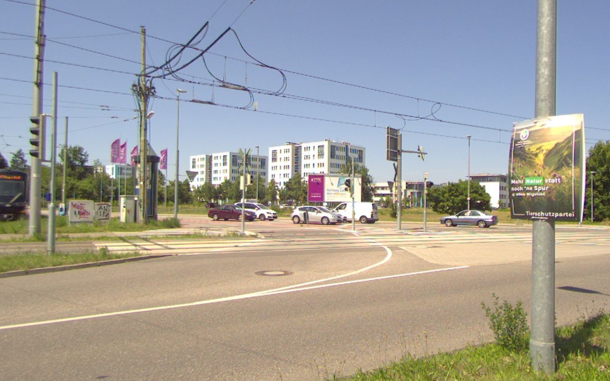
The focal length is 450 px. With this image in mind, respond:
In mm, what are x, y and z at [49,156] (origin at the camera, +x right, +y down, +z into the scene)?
(-6357, -806, 11100)

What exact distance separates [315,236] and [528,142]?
16.4 m

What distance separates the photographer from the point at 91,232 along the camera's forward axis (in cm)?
1899

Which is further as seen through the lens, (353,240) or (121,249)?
(353,240)

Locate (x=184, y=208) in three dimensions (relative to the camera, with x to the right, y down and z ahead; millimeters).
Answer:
(-17668, 2601, 65295)

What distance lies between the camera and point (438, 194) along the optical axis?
213 feet

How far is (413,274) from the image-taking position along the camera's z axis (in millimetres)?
8969

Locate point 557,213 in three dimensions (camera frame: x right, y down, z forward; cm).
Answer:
(206, 18, 369)

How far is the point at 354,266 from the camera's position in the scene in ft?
33.9

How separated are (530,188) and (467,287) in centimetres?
444

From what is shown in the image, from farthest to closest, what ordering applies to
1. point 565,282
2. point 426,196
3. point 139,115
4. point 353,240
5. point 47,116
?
point 426,196 > point 139,115 > point 353,240 > point 47,116 > point 565,282

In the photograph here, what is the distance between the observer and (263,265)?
10.5 m

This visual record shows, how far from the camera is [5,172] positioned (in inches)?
1143

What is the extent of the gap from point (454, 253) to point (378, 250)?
2.24m

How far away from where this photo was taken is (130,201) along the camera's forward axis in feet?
86.2

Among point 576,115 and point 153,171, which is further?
point 153,171

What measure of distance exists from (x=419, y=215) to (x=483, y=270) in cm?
4242

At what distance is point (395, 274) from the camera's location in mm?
9077

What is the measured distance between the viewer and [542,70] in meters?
3.81

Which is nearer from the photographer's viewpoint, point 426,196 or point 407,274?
point 407,274

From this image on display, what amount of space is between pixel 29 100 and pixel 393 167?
842 inches

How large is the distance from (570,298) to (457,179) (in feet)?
198

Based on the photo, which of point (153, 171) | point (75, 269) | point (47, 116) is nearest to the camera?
point (75, 269)
